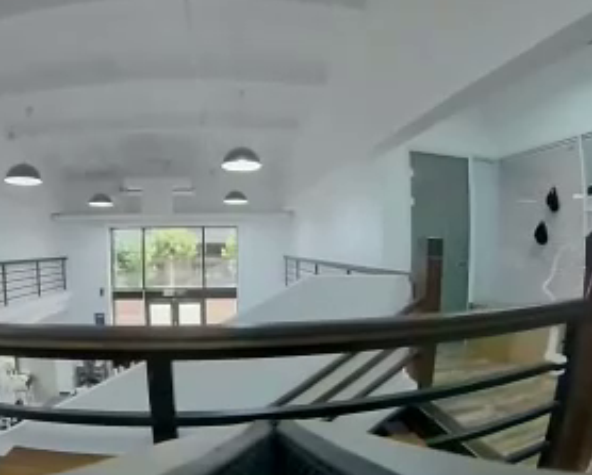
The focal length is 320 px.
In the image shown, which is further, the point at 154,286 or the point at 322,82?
the point at 154,286

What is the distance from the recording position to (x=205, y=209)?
21.978 feet

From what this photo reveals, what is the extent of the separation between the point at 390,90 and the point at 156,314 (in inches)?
246.07

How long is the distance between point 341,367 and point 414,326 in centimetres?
178.5

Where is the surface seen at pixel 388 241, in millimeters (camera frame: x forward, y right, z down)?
(3720, 1080, 43)

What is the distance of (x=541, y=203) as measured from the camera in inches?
131.34

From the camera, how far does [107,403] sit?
2026mm

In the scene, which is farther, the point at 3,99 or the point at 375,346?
the point at 3,99

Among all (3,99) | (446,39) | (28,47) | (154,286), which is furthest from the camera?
(154,286)

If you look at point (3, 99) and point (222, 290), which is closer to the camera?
point (3, 99)

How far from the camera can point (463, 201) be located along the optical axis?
13.096 ft

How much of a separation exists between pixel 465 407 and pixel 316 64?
425.8 centimetres

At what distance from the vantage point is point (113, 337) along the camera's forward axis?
63.7 cm

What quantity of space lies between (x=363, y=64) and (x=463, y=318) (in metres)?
3.395

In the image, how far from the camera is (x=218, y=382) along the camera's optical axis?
84.39 inches

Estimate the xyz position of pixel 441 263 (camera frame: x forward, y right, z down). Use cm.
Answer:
(249.6, 117.4, 19.3)

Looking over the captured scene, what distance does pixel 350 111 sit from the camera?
152.14 inches

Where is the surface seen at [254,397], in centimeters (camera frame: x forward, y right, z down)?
(220.9, -29.7, 119.0)

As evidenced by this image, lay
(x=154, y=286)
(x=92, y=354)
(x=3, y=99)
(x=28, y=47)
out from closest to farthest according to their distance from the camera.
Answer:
(x=92, y=354) → (x=28, y=47) → (x=3, y=99) → (x=154, y=286)

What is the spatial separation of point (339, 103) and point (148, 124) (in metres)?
3.250

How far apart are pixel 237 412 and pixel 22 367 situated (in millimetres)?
9994

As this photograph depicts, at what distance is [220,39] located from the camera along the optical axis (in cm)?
352.6

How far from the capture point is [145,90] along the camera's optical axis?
4.336 m
